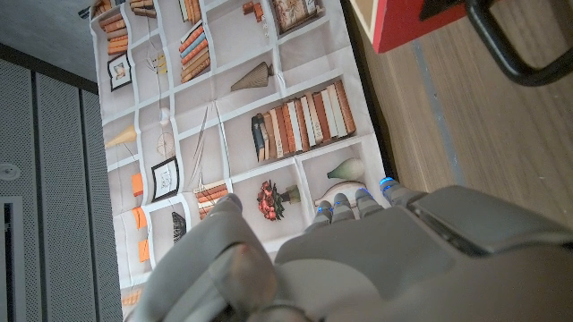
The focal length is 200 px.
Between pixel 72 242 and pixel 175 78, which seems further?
pixel 72 242

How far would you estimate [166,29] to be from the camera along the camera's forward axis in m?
0.647

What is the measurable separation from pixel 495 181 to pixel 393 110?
0.241 metres

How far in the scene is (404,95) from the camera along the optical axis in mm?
326

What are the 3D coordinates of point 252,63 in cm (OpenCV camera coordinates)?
(-9.9, -28.3, 57.1)

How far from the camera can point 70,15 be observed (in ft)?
3.032

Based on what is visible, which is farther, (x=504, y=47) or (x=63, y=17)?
(x=63, y=17)

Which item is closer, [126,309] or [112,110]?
[126,309]

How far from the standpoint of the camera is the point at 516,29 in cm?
13.3

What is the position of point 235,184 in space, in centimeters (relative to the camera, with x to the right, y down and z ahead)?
(-13.9, 3.4, 53.7)

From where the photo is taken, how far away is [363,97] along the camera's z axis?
0.463 meters

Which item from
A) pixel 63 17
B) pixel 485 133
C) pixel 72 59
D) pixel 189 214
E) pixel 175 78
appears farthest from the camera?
pixel 72 59

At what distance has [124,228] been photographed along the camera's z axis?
0.625 m

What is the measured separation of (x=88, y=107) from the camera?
1.272 m

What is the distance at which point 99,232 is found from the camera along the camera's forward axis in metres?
1.171

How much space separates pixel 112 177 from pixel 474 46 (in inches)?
35.18

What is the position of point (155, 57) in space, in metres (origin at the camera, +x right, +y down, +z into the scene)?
(-0.439, -0.347, 0.660)

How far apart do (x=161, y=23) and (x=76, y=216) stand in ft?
3.601

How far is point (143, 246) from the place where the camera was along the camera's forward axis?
0.603 metres

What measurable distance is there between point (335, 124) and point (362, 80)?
131 mm

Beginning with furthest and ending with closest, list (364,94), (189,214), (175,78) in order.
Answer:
(175,78), (189,214), (364,94)

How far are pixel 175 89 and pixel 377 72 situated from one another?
58.6 cm

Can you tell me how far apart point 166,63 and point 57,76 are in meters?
1.092
